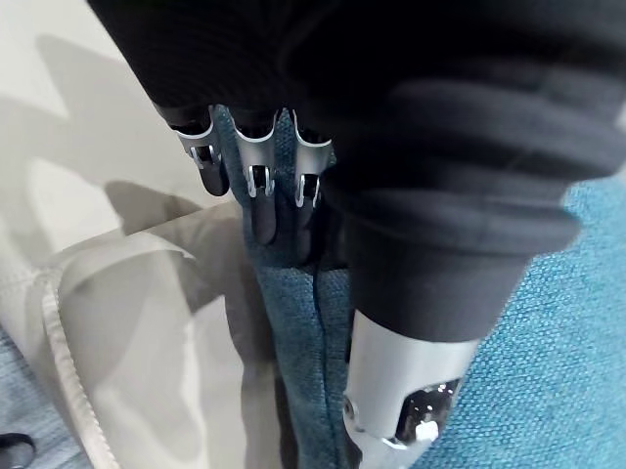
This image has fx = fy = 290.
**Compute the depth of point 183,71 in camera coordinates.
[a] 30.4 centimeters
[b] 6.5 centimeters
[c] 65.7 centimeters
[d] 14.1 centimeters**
b

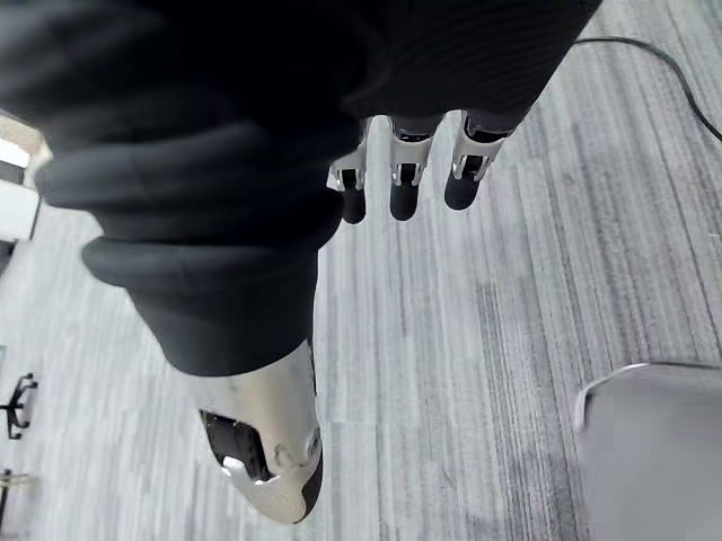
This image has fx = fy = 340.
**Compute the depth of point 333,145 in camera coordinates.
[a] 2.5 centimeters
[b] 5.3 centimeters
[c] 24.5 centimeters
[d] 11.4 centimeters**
b

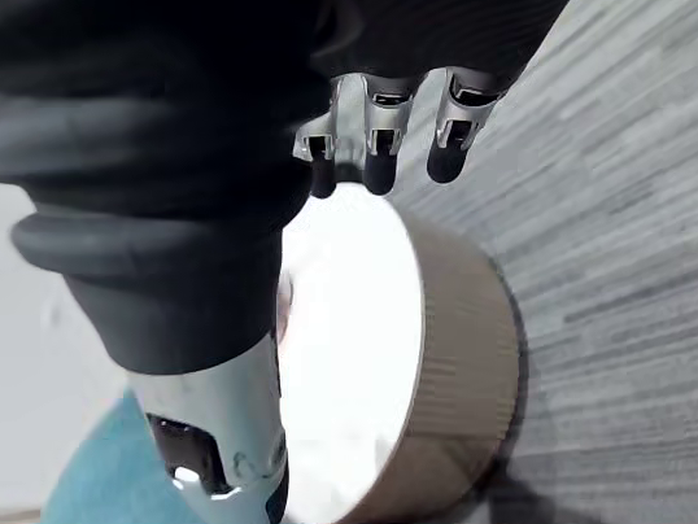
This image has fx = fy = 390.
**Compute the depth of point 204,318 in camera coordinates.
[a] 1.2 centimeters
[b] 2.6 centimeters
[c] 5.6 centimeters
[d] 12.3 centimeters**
c

